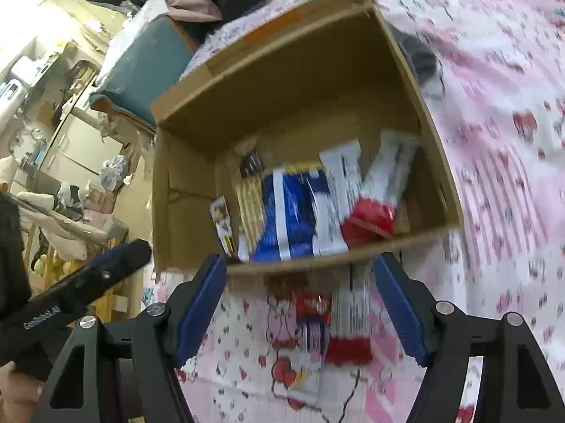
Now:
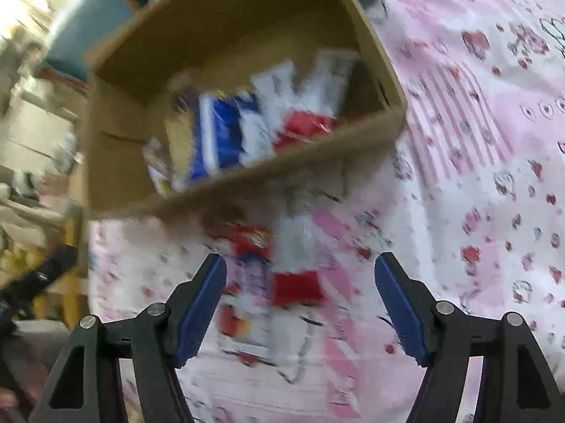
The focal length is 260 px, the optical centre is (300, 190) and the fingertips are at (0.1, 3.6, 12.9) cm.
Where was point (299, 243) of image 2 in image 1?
[356, 312]
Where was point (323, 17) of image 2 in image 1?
[386, 94]
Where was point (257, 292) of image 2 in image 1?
[314, 350]
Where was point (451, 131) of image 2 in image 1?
[496, 218]
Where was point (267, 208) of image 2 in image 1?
[331, 281]
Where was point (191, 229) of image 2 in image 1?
[256, 288]
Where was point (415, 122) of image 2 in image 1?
[466, 209]
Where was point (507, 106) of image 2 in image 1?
[548, 190]
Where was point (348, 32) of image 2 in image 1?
[410, 113]
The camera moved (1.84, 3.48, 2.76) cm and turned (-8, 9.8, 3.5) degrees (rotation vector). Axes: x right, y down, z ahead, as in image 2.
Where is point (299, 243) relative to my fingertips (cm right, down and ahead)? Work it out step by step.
Match in image 1: (356, 312)
Lens distortion: too large to triangulate
Depth by eye ≈ 20.7 cm
Right of the camera = (x - centre x) · depth / focal length = (299 - 300) · 20.7 / 260 = -0.1 cm
Down from the camera = (y - centre y) · depth / focal length = (243 - 190) · 20.7 / 260 = 4.2 cm
From the fingertips = (right, down, depth) - fingertips = (-0.1, 4.2, 20.7) - (0.1, 3.6, 12.9) = (-0.2, 0.6, 7.8) cm
Would the fingertips close on that exact spot? no
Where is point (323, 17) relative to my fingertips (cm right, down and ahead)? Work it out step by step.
Match in image 1: (386, 94)
Lens distortion: too large to triangulate
Depth by eye ≈ 22.3 cm
Right of the camera ≈ 2.3 cm
Down from the camera ≈ -17.7 cm
From the fingertips = (right, down, depth) - fingertips = (2.3, -17.7, 22.3) - (0.1, 3.6, 12.9) = (2.2, -21.3, 9.4) cm
Would the fingertips close on that exact spot? no
